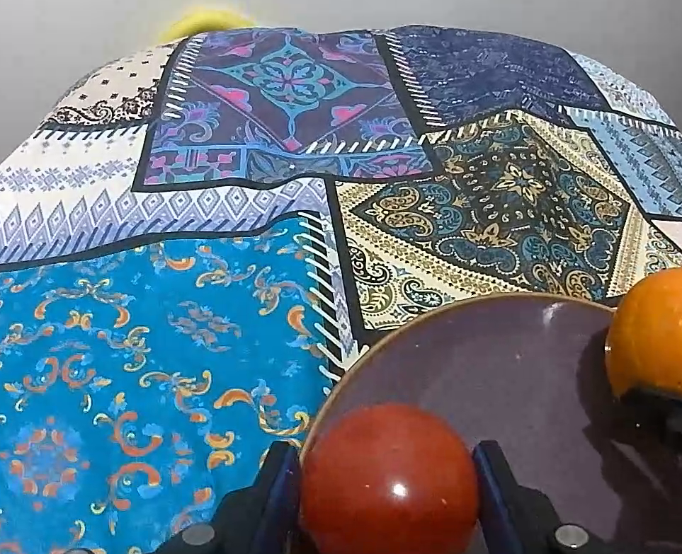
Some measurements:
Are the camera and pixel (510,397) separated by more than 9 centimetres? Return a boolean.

True

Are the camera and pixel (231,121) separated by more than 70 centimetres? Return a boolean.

False

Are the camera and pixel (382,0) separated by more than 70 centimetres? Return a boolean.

True

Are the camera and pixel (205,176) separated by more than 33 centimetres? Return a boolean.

False

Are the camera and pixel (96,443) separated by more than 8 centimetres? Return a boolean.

True

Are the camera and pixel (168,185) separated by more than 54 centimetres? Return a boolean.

False

